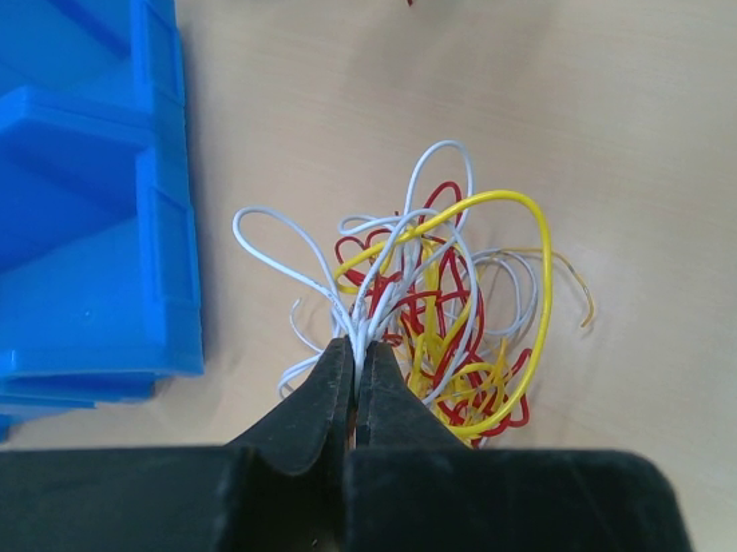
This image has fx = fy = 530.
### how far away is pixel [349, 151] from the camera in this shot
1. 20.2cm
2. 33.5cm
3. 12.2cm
2. 33.5cm

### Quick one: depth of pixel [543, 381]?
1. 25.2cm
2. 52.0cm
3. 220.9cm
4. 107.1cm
1. 25.2cm

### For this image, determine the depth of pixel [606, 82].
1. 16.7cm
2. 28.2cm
2. 28.2cm

